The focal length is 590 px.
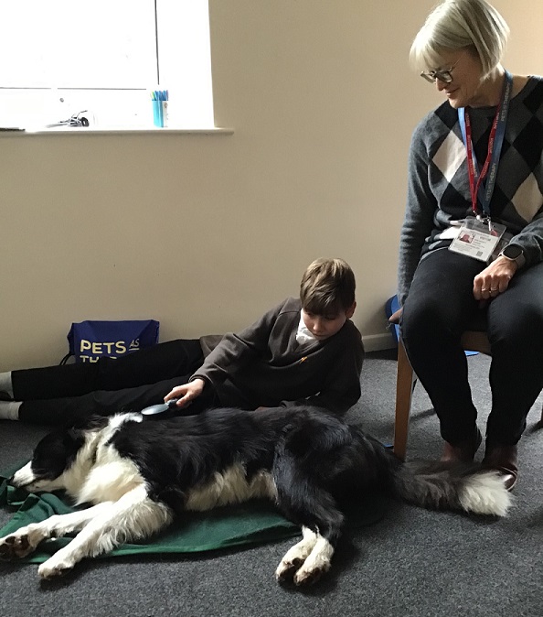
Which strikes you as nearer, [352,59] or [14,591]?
[14,591]

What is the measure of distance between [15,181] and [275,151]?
1.04 metres

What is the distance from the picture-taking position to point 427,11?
2553 millimetres

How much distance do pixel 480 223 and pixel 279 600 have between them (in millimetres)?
1150

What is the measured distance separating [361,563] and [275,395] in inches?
26.5

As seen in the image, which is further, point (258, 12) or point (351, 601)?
point (258, 12)

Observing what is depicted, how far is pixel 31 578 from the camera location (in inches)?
52.7

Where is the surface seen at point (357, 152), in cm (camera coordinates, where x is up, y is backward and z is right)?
(69, -262, 38)

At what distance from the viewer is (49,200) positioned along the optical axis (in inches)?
90.6

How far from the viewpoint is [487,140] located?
5.59 feet

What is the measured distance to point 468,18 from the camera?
1.55 meters

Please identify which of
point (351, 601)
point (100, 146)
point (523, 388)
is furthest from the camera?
point (100, 146)

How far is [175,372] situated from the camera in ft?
7.22

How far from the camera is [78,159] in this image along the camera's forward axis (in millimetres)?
2289

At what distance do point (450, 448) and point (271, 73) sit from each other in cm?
161

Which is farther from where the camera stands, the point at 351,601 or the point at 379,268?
the point at 379,268

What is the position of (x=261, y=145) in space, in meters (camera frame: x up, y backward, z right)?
(0.68, -2.47, -0.04)

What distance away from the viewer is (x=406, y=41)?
8.41 ft

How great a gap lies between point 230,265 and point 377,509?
131 centimetres

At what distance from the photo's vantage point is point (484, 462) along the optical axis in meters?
1.67

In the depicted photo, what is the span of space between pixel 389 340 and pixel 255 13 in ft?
5.11

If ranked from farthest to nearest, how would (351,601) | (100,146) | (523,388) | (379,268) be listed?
(379,268), (100,146), (523,388), (351,601)

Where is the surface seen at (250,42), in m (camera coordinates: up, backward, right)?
(1.05, -2.35, -0.09)
